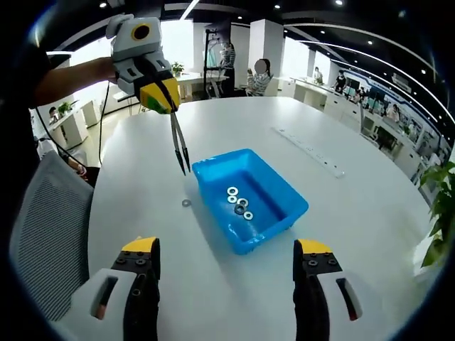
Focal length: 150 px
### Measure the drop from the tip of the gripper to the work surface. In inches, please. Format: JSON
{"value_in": 3.2}

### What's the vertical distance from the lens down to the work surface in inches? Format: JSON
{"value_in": 8.3}

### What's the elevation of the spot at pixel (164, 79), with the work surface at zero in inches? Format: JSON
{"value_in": 7.8}

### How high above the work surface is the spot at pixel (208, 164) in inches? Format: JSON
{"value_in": 1.7}

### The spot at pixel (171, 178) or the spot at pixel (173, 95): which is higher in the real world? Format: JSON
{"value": "spot at pixel (173, 95)"}

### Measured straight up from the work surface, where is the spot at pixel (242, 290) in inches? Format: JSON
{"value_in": 0.0}

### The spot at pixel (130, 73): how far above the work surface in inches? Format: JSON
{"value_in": 8.5}

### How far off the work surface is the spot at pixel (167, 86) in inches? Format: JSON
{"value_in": 7.4}

